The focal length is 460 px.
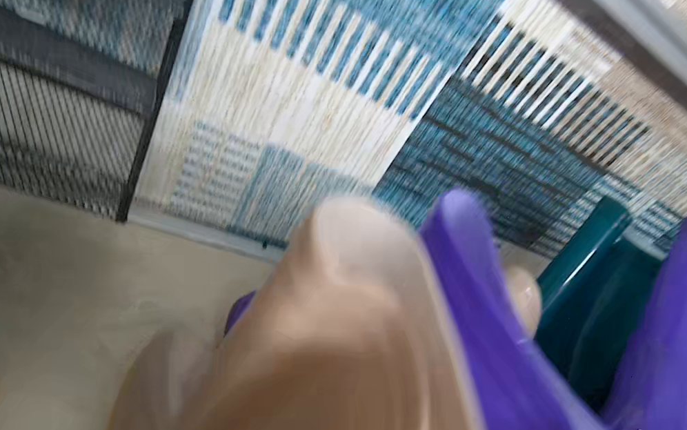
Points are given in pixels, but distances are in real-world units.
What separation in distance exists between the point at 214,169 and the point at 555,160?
1.248ft

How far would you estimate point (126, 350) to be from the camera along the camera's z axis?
0.378 metres

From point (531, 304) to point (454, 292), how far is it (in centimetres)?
17.1

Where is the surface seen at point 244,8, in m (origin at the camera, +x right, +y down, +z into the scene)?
(-0.078, -0.154, 0.405)

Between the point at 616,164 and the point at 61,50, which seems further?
the point at 616,164

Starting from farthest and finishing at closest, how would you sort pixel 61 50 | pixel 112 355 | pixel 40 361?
pixel 61 50 → pixel 112 355 → pixel 40 361

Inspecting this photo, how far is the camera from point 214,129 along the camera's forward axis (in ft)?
1.537

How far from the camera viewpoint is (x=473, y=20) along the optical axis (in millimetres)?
420

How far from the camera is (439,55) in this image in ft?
1.440

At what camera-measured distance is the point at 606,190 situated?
1.866ft

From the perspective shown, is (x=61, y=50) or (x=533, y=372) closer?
(x=533, y=372)

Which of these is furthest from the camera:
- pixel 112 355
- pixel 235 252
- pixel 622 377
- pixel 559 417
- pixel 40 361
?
pixel 235 252

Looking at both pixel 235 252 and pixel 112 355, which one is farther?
pixel 235 252

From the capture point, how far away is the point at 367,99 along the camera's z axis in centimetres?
46.2

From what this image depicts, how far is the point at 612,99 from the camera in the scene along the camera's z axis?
18.96 inches

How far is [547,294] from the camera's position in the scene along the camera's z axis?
43.2cm

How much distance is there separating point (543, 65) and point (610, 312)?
0.774ft

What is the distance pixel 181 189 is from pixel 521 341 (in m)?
0.408

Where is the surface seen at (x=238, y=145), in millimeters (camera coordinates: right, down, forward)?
(-102, -62, 482)

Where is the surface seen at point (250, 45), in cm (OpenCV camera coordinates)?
(-7.7, -13.3, 42.4)

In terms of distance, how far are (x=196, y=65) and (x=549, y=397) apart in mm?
381

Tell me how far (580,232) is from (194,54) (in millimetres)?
384

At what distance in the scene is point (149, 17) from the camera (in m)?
0.396
